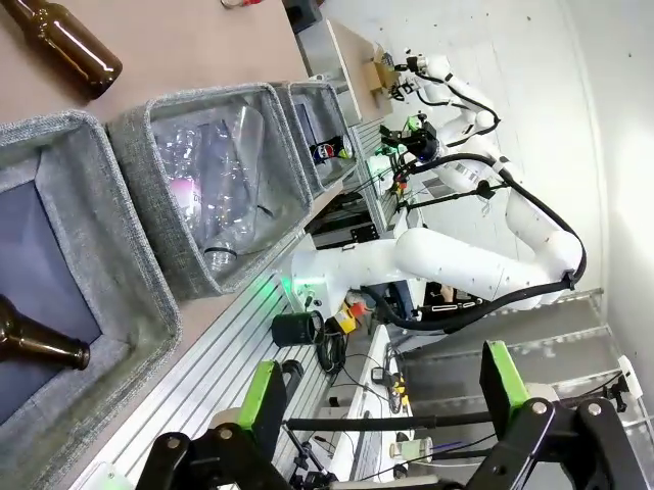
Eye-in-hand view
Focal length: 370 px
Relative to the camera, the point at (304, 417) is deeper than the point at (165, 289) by sixty centimetres.
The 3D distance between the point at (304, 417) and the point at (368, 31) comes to three hundred nine centimetres.
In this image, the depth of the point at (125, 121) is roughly thirty centimetres.
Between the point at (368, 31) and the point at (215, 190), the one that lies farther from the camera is the point at (368, 31).
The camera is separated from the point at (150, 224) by thirty-four centimetres.
